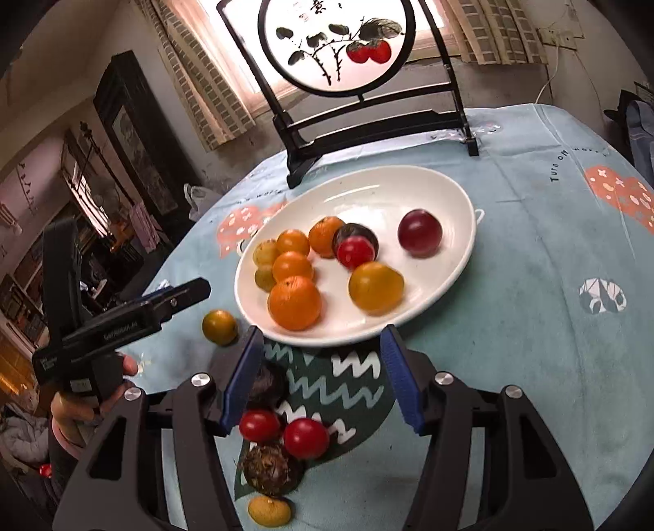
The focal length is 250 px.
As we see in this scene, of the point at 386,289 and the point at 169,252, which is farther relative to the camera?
the point at 169,252

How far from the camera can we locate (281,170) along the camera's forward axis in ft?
1.94

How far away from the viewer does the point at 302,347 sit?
0.686 ft

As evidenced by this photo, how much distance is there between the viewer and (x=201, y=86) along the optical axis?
88.8cm

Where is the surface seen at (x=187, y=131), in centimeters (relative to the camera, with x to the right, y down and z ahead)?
(-87.1, -86.0, 125.9)

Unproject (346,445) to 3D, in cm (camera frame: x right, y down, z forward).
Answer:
(1.5, 11.9, 13.6)

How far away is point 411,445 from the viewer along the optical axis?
11.9 centimetres

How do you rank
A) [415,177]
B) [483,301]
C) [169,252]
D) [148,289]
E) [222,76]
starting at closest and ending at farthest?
[483,301]
[415,177]
[148,289]
[222,76]
[169,252]

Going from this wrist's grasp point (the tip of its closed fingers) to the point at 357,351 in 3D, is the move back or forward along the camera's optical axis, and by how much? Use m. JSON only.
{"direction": "forward", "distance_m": 0.056}

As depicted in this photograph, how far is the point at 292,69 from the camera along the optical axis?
0.38 metres

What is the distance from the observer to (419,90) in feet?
1.07

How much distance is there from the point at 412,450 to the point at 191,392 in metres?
0.13

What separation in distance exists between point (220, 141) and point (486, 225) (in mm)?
1146

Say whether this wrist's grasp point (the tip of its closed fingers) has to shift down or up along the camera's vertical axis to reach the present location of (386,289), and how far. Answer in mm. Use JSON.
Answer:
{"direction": "up", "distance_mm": 20}

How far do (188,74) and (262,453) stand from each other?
1.41 m

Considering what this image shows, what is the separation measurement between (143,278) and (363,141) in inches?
75.98

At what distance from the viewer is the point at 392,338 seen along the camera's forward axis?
106 millimetres

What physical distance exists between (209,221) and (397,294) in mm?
462

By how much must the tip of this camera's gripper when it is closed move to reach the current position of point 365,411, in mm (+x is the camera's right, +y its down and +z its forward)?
(27, 62, 21)

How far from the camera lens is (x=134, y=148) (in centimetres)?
121.5

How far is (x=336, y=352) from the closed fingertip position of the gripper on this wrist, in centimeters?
7.1

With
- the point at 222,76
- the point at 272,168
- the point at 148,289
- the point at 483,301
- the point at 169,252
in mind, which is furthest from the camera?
the point at 169,252

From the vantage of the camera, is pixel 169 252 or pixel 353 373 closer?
pixel 353 373

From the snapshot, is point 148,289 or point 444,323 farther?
point 148,289

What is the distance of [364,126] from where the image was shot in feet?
1.37

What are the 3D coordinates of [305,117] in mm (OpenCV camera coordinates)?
(-88, -702, 1031)

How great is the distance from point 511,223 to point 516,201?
38 mm
